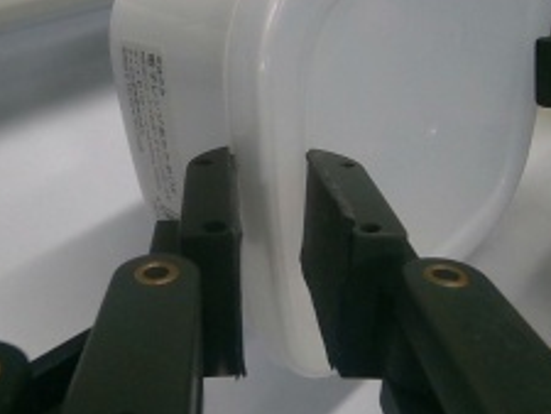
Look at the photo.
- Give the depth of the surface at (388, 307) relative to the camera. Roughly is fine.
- approx. 8 cm
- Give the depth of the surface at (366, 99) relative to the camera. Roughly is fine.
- approx. 15 cm
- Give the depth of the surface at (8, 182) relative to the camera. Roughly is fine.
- approx. 18 cm
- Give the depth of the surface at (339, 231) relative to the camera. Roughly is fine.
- approx. 9 cm
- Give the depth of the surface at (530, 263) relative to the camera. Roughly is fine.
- approx. 27 cm
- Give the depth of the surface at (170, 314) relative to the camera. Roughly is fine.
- approx. 6 cm
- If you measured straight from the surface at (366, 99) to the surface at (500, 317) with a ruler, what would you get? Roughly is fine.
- approx. 9 cm
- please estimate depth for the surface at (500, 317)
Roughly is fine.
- approx. 7 cm
